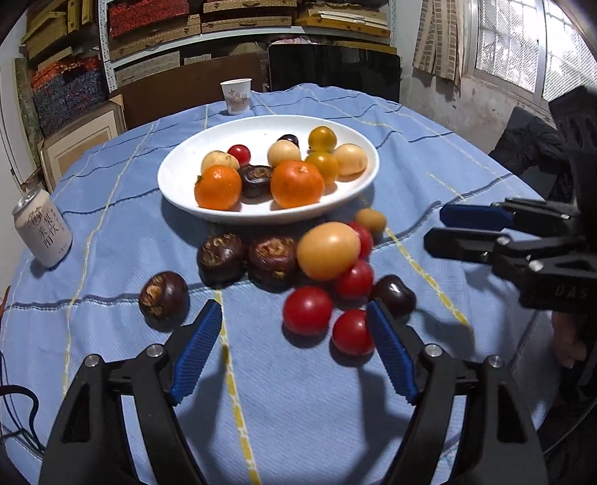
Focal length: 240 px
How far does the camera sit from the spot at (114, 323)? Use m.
0.137 m
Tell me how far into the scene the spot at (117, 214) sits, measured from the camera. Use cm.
23.4 cm
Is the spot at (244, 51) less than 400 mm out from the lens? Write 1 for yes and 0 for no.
0
